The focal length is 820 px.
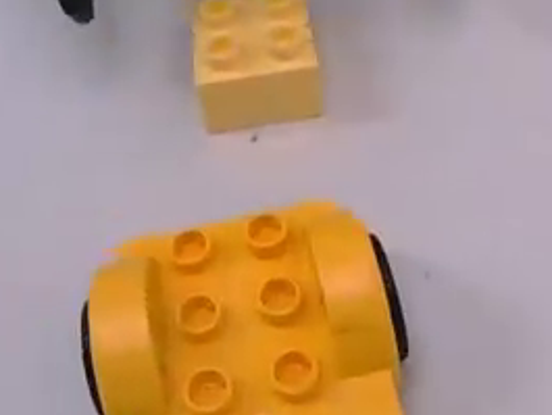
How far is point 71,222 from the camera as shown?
0.683 feet

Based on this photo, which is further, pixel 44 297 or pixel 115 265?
pixel 44 297

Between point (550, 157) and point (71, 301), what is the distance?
121 mm

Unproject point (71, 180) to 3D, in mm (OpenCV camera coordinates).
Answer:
(-54, -7, 216)

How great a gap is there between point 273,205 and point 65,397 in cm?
6.5

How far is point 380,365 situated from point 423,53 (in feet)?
0.349

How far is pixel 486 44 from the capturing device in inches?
8.89

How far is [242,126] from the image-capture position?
0.218 meters

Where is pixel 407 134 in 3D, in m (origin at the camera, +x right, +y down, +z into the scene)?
(0.034, -0.019, 0.211)

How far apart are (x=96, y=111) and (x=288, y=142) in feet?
0.187

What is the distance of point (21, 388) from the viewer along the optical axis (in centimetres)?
18.3

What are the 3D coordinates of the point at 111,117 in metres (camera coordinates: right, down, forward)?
(-0.046, -0.025, 0.228)

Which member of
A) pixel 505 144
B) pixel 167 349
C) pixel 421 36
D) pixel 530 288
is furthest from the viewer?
pixel 421 36

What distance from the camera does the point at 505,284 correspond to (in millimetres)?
182

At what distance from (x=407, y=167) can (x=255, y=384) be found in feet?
0.247

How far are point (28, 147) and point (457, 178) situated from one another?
0.380 ft

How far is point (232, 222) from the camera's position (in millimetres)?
176

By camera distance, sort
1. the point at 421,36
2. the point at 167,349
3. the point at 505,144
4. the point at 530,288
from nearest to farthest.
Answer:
the point at 167,349 < the point at 530,288 < the point at 505,144 < the point at 421,36

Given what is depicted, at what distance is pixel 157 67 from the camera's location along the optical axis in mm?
238

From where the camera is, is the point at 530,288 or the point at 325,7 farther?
the point at 325,7

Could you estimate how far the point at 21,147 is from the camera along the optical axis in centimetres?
22.6

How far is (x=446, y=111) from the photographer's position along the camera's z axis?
0.214m
